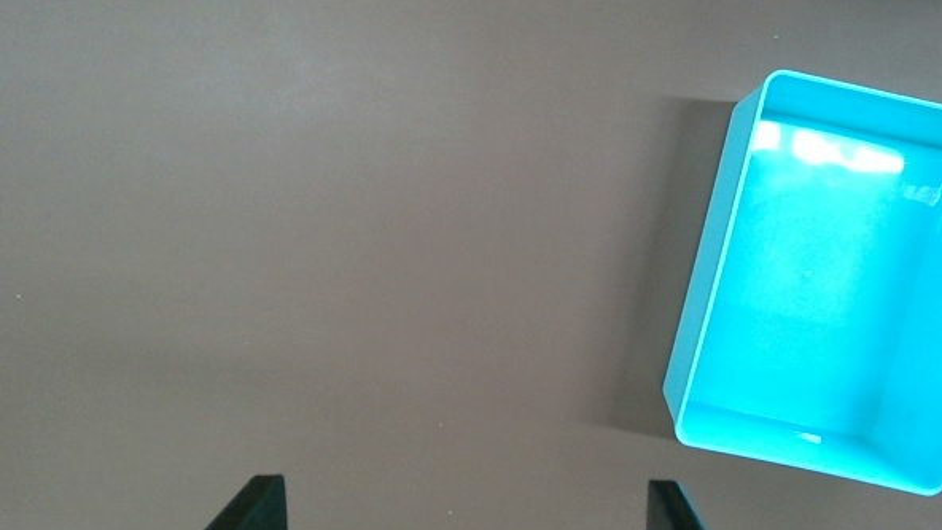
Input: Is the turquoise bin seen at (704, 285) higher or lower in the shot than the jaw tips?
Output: higher
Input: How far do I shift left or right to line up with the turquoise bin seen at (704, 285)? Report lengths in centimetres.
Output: right by 18.2 cm
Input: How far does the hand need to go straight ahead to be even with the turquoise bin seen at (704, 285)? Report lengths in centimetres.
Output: 37.6 cm
